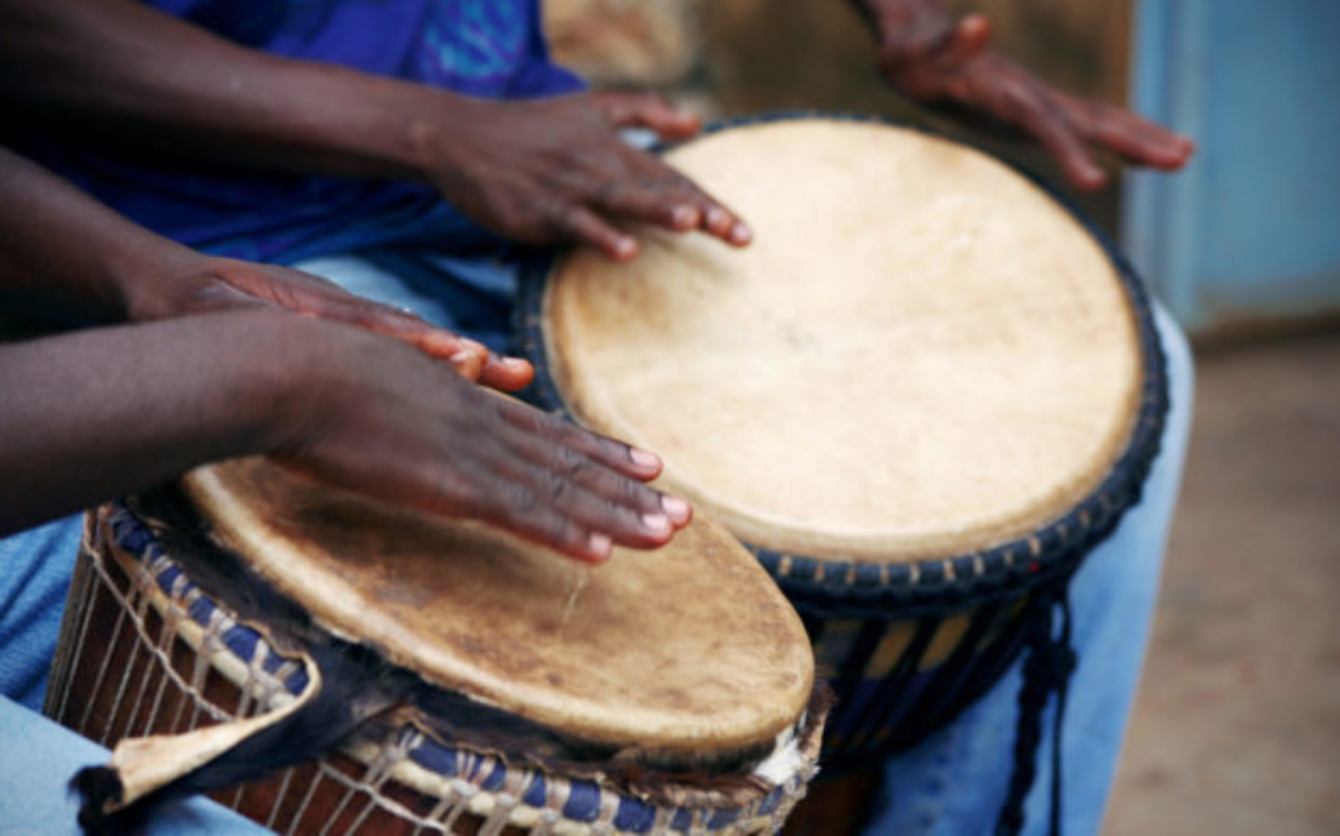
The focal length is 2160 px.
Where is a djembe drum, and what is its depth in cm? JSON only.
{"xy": [873, 399], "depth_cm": 109.9}
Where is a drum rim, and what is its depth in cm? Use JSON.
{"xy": [925, 573], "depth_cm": 101.9}
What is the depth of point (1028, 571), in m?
1.04
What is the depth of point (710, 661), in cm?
86.9
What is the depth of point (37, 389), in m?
0.77
